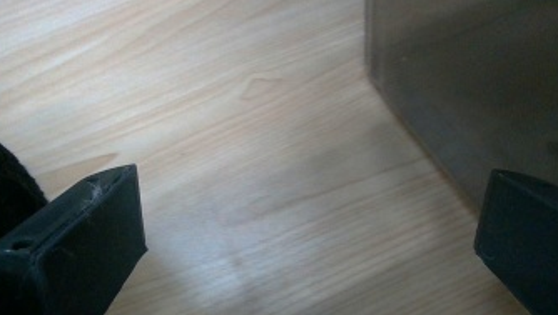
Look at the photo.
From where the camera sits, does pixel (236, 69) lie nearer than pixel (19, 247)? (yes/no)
no
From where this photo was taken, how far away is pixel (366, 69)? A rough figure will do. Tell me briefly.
Estimated at 176 mm.
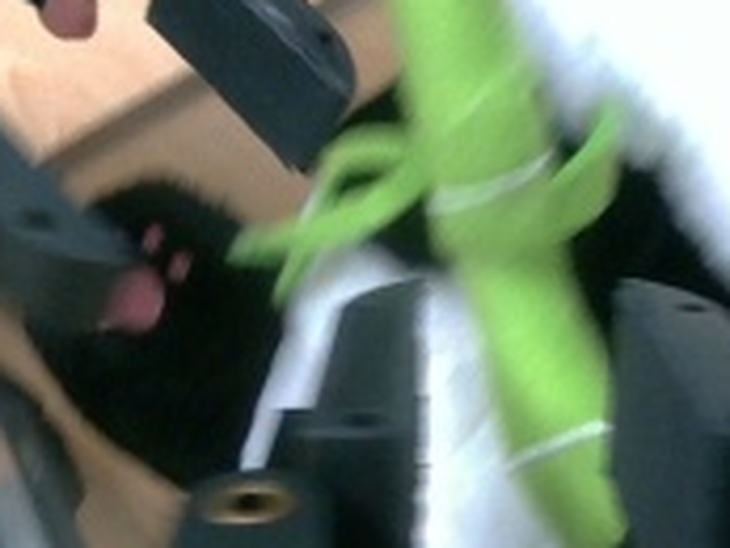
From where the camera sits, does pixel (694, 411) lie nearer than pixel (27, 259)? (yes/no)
yes
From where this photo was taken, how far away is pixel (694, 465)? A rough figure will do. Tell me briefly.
Estimated at 74 mm.
